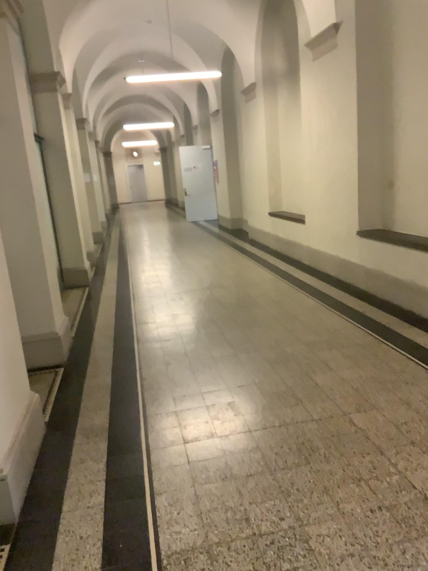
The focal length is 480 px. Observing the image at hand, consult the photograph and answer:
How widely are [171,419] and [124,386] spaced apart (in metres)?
0.68

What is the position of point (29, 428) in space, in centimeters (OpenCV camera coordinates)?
(-104, 84, 270)

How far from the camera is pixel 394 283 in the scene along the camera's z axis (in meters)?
4.98

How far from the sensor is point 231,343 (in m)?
4.24

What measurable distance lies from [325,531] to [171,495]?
0.74m

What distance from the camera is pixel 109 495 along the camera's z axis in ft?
7.69

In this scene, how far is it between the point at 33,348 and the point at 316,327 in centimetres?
254

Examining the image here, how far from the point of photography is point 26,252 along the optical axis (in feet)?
13.0

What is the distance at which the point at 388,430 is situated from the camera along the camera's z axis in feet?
8.91

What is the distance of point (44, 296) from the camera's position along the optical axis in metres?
4.04

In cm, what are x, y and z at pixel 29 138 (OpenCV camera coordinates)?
(-148, -113, 385)

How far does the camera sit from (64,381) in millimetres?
3750

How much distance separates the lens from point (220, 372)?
365 centimetres

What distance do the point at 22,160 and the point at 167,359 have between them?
199 cm

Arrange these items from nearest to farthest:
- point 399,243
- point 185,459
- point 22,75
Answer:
point 185,459 < point 22,75 < point 399,243

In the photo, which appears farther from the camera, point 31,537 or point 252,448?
point 252,448

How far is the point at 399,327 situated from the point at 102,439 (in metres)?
2.78

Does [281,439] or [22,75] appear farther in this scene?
[22,75]

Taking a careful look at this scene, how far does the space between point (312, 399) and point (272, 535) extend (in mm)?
1213

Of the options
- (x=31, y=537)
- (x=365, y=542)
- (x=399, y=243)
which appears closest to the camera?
(x=365, y=542)

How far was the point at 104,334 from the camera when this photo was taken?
15.5 ft

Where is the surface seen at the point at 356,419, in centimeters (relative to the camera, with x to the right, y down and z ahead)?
(86, 83, 285)
